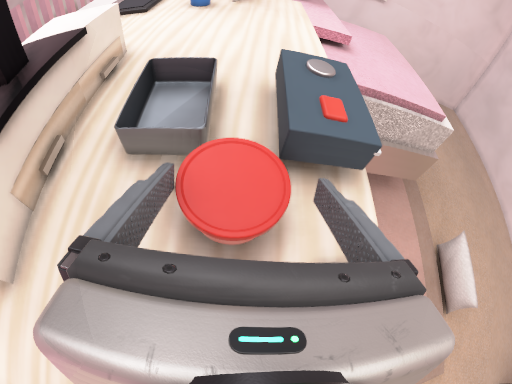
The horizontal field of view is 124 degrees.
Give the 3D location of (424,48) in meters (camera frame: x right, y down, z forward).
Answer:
(1.682, -1.433, 1.618)

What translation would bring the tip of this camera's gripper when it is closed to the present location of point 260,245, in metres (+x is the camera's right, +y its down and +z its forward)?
(0.013, 0.063, 0.031)

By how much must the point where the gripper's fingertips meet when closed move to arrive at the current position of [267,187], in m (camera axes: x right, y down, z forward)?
(0.019, 0.004, 0.003)

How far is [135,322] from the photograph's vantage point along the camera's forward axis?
0.154ft

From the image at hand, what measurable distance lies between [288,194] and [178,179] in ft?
0.32

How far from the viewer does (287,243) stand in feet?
0.80

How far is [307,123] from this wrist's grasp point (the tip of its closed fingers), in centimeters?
8.9

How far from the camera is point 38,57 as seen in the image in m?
0.18

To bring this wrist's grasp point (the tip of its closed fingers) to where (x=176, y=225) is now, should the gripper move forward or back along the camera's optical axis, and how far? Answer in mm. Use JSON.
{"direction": "forward", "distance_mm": 28}

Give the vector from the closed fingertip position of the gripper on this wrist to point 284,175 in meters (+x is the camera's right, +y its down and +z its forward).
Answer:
(0.035, -0.007, 0.009)

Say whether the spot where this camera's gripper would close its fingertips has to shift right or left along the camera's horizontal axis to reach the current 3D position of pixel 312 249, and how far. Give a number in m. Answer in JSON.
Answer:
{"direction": "right", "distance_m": 0.069}

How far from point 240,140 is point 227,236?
100 millimetres

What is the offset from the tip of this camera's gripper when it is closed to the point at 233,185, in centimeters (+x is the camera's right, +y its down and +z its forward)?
(-1.1, 0.2, -0.1)

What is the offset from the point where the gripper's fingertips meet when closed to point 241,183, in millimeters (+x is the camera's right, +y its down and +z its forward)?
(-4, 1, 1)

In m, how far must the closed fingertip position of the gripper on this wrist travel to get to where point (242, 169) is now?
0.02

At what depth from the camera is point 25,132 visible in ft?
0.60

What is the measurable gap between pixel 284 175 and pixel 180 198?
0.315ft

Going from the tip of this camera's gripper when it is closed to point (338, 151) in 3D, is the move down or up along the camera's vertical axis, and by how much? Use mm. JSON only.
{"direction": "up", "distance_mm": 36}

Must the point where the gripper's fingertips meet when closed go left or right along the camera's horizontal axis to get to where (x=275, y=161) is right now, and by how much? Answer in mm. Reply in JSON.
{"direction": "right", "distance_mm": 27}

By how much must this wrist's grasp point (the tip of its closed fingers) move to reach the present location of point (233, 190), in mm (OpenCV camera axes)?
(-11, 7, -3)
